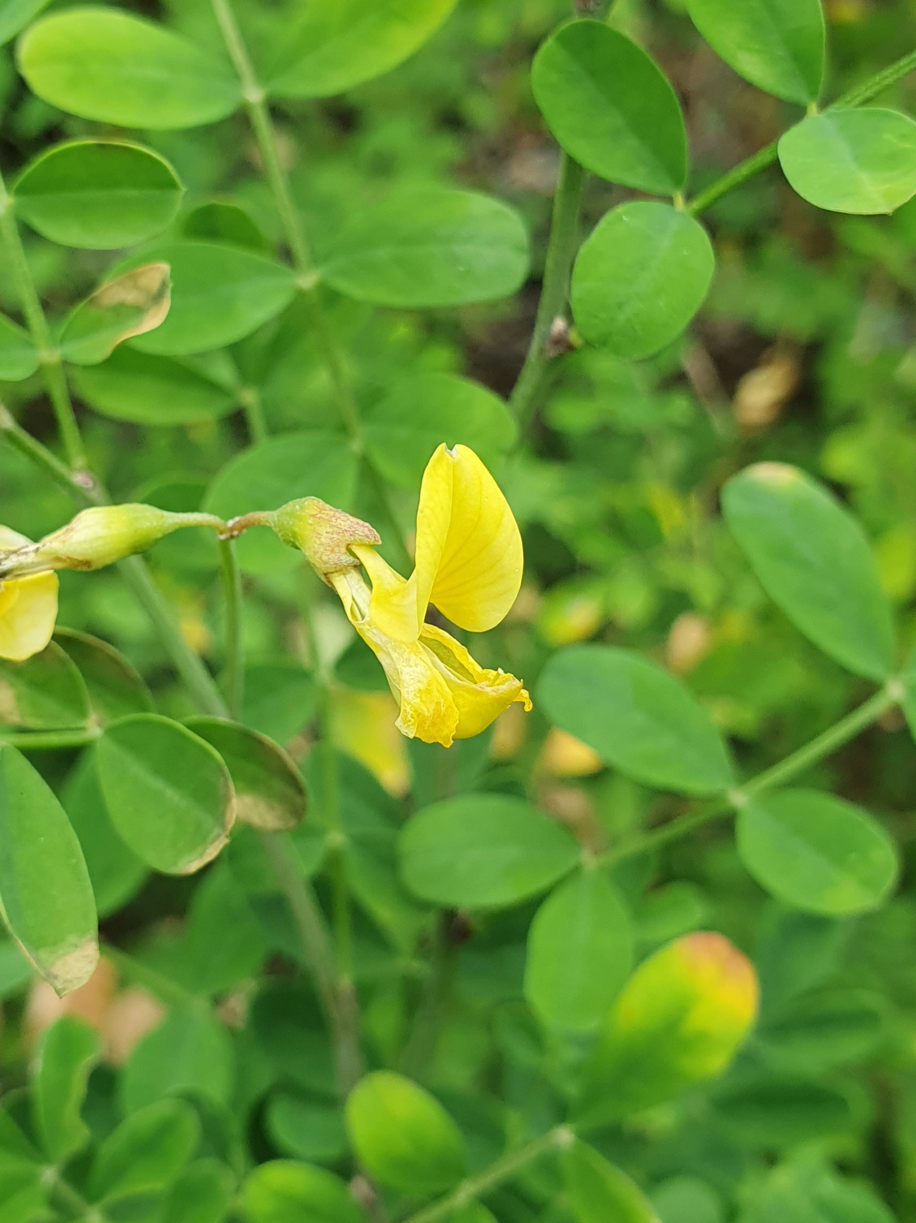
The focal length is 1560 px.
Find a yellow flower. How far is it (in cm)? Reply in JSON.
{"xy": [453, 587], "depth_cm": 10.4}
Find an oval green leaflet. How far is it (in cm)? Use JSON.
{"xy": [812, 563], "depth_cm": 14.6}
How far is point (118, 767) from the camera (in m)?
0.12
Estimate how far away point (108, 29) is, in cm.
12.8
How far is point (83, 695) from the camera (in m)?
0.12
